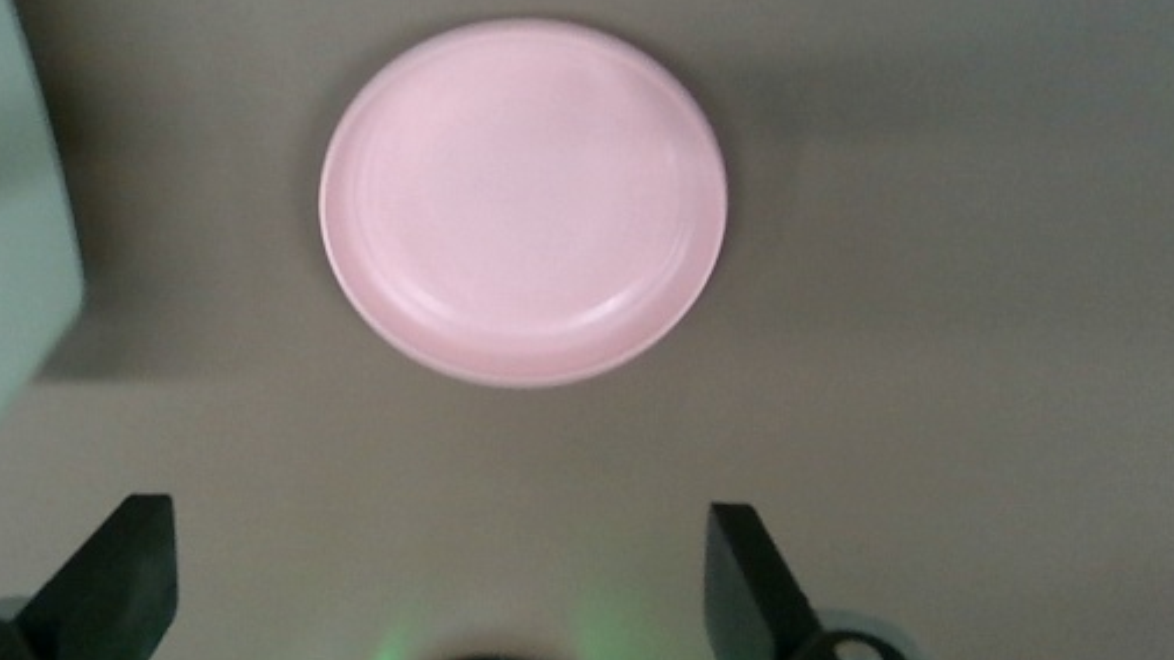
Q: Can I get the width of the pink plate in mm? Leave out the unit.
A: 200
